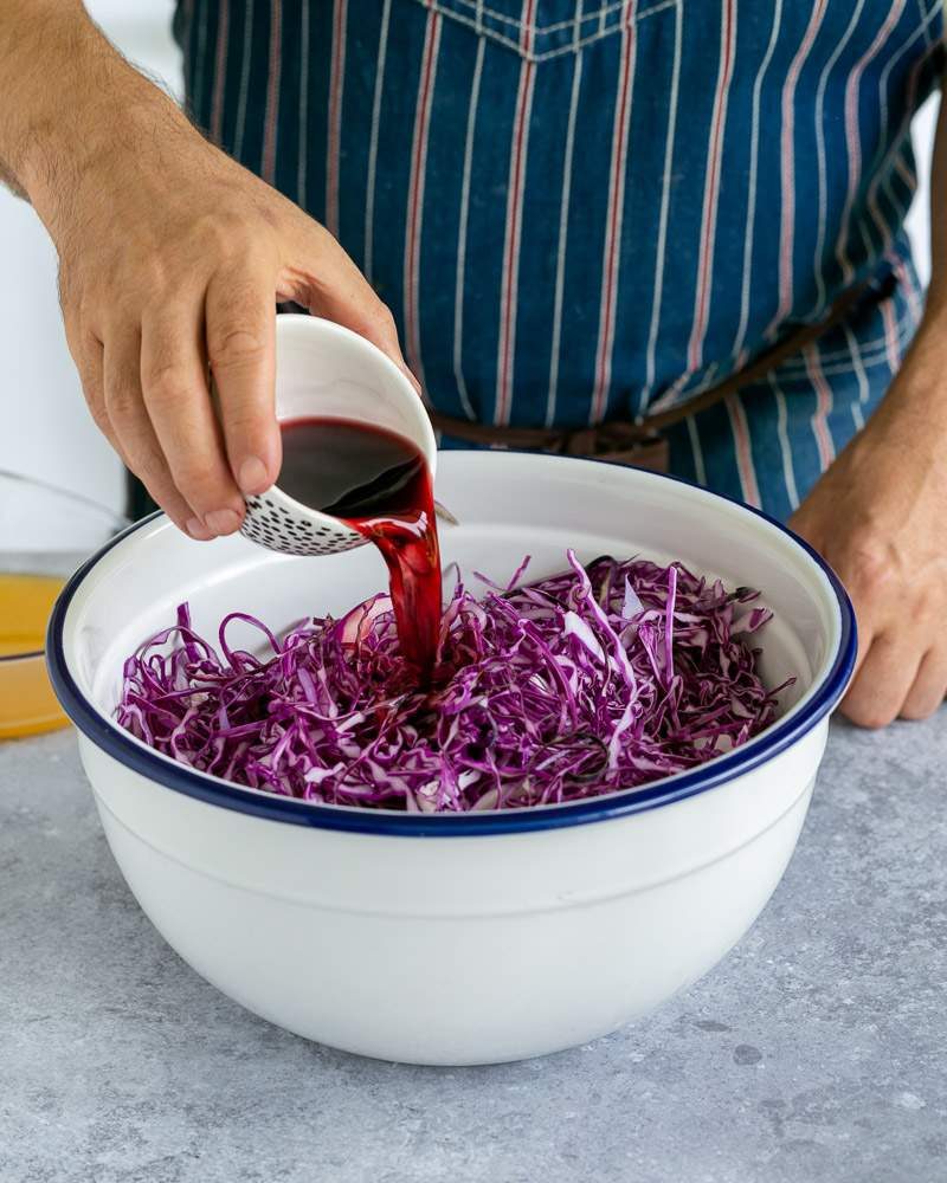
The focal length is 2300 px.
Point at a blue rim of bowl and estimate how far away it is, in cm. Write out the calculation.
Pixel: (449, 821)
Opposite edges: (82, 732), (839, 697)
Size in the image = √((839 − 82)² + (732 − 697)²) = 758 px
True size ≈ 24.6 cm
Depth = focal length × true size / size in the image = 2300 × 24.6 / 758 = 74.6 cm
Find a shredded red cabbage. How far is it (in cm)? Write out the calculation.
Pixel: (485, 703)
Opposite edges: (121, 722), (779, 689)
Size in the image = √((779 − 121)² + (722 − 689)²) = 659 px
True size ≈ 25.5 cm
Depth = focal length × true size / size in the image = 2300 × 25.5 / 659 = 89.0 cm
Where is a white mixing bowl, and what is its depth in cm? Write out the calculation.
Pixel: (463, 878)
Opposite edges: (108, 831), (824, 742)
Size in the image = √((824 − 108)² + (831 − 742)²) = 722 px
True size ≈ 24.3 cm
Depth = focal length × true size / size in the image = 2300 × 24.3 / 722 = 77.4 cm
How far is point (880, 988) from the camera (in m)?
0.85
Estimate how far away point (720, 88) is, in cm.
110.8
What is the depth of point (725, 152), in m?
1.13
